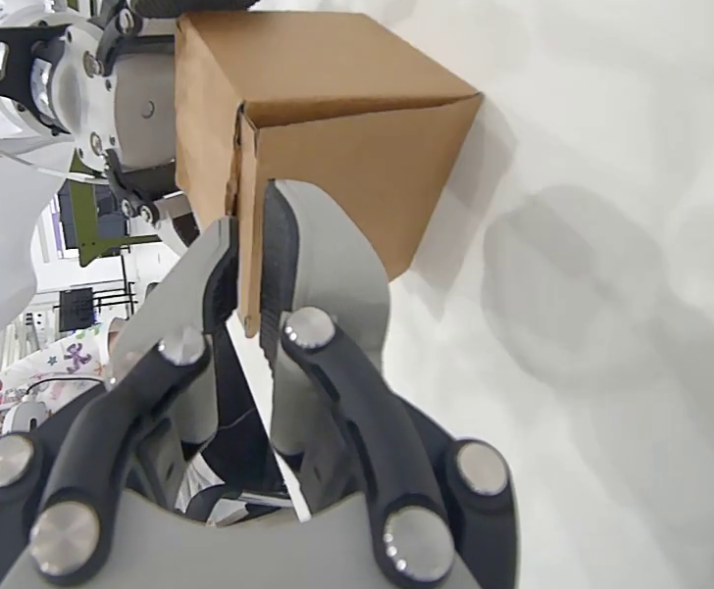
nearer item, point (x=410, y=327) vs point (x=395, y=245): point (x=395, y=245)
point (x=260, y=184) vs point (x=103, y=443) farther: point (x=260, y=184)
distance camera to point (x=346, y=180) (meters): 0.145
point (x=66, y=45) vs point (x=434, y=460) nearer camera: point (x=434, y=460)
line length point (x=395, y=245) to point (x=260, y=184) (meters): 0.075
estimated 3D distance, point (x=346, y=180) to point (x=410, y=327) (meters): 0.092
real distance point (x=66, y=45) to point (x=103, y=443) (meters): 0.210
